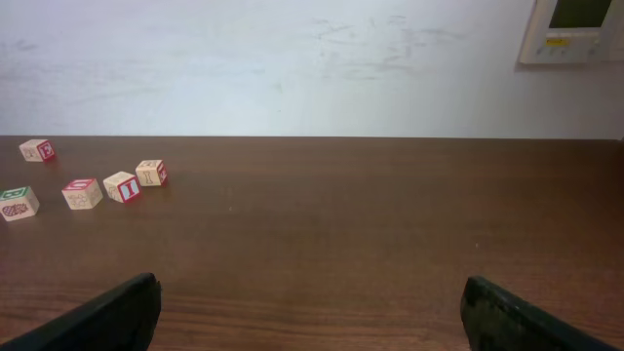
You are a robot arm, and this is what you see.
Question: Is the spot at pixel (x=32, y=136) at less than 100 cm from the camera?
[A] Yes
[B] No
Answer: A

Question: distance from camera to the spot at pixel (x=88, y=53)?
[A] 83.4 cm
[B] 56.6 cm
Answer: B

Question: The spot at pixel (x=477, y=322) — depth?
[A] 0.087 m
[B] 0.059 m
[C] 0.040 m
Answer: A

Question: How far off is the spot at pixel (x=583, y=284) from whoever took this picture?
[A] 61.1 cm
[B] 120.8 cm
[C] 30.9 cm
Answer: C

